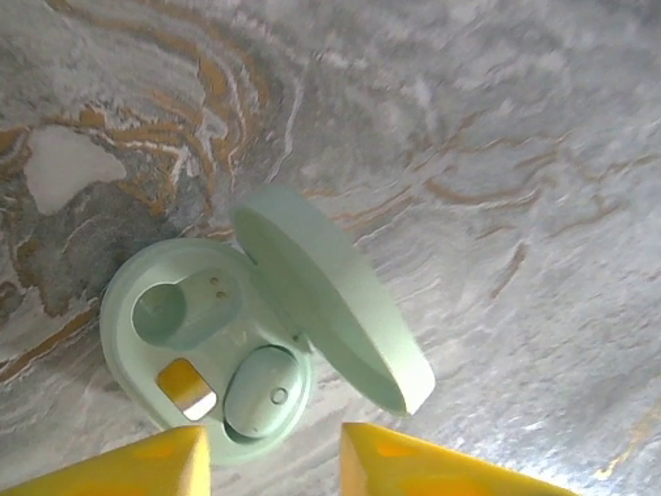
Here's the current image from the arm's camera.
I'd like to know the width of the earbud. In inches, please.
0.6
